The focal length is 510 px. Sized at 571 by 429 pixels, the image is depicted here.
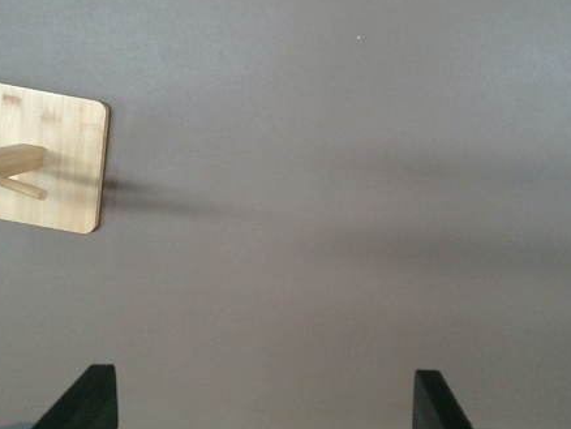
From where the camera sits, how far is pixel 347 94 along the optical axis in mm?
581

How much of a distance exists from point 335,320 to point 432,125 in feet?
0.877

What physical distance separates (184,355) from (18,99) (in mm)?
368

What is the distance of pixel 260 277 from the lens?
0.632 meters

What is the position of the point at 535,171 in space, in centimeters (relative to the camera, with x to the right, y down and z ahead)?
(30.0, -5.2, 59.6)

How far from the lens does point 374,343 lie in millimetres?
649

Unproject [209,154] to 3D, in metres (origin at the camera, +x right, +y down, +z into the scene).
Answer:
(-0.090, -0.071, 0.599)

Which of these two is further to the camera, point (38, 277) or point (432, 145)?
point (38, 277)

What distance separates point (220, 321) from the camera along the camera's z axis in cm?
64.6

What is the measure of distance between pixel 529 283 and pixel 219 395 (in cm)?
42.4

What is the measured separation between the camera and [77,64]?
0.578 meters

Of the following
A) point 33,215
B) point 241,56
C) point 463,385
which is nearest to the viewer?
point 241,56

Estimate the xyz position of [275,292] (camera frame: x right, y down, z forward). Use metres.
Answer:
(-0.012, 0.098, 0.636)

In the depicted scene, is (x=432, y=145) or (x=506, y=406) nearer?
(x=432, y=145)

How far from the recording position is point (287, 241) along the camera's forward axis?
62.1cm

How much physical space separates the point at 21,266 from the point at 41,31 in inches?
11.16

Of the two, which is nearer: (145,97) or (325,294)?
(145,97)

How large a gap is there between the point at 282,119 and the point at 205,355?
0.316 metres

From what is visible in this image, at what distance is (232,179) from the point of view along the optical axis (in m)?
0.605

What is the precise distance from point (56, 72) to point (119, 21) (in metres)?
0.094

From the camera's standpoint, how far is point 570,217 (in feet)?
1.996

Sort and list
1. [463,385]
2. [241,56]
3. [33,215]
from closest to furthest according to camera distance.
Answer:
[241,56] < [33,215] < [463,385]

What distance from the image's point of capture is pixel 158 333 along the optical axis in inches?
25.62
